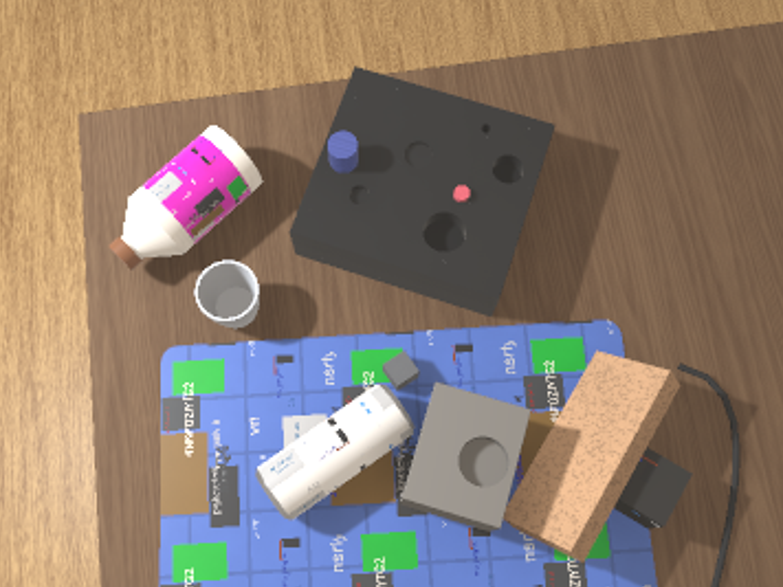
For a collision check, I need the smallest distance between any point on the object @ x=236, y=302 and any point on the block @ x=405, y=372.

123 mm.

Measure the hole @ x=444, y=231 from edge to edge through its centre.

38 mm.

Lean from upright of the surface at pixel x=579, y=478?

50°.

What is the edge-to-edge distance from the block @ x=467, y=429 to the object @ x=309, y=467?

6 mm.

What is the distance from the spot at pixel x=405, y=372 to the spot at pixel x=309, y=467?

122 mm.

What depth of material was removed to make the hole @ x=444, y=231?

18 mm.

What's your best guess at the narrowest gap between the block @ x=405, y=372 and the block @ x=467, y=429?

22 mm.

